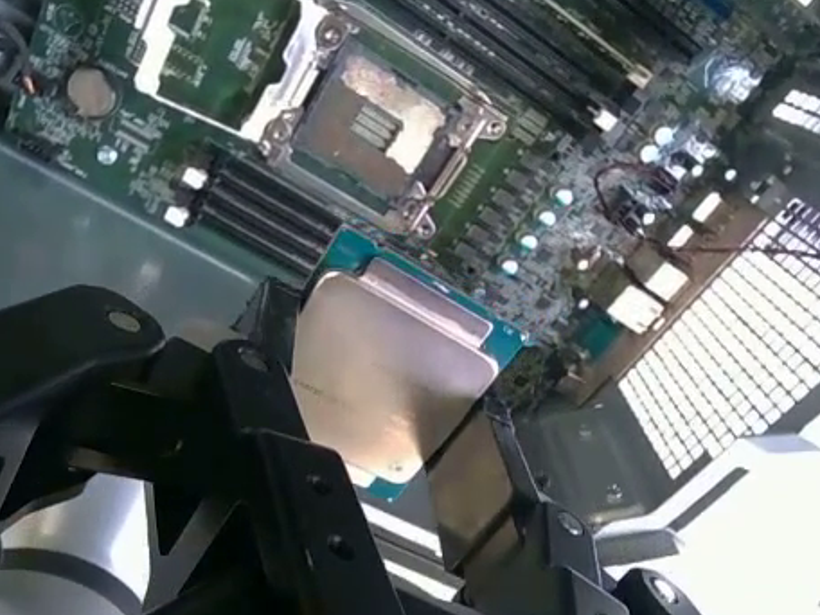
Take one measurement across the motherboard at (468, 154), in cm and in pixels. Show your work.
True span ≈ 31.9 cm
Opposite edges: (36, 154), (725, 154)
Apparent span = 725 - 36 = 689 px
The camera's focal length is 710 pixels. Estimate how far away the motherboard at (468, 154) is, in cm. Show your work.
Depth = focal length × true span / apparent span = 710 × 31.9 / 689 = 32.9 cm
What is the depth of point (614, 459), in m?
0.311
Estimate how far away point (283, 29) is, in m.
0.299
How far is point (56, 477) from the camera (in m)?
0.096
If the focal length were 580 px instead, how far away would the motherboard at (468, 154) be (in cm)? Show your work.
Depth = focal length × true span / apparent span = 580 × 31.9 / 689 = 26.9 cm
